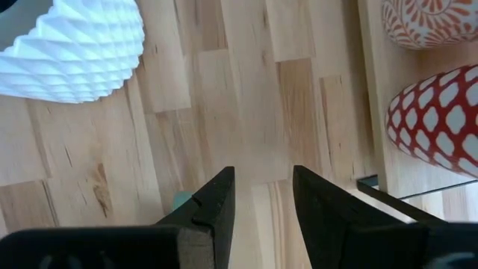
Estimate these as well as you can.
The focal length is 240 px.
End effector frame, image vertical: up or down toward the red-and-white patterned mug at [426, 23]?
Up
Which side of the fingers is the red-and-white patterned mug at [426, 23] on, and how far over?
117 mm right
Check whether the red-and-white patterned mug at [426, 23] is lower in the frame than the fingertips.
No
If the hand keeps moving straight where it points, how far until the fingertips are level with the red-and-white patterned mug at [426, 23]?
About 89 mm
